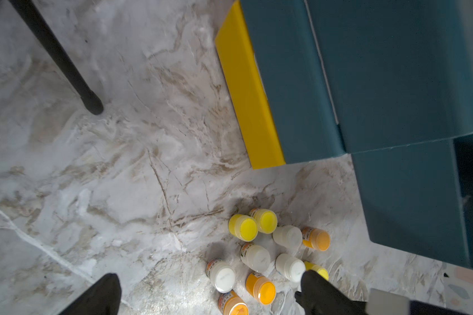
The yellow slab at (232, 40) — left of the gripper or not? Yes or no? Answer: no
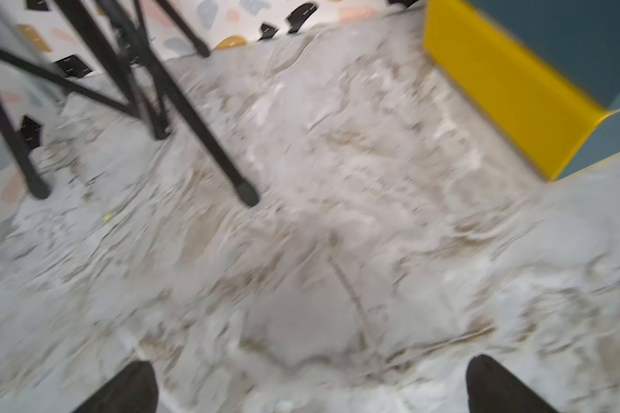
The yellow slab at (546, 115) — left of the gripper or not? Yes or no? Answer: no
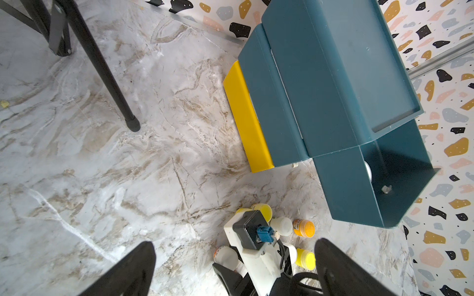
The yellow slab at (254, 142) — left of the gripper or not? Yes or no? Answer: no
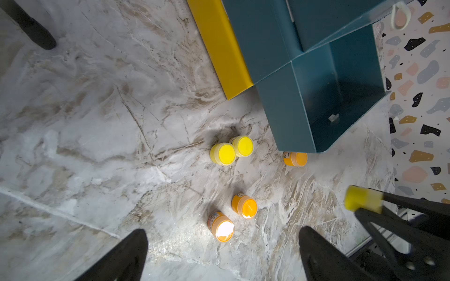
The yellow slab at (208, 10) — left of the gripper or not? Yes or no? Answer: yes
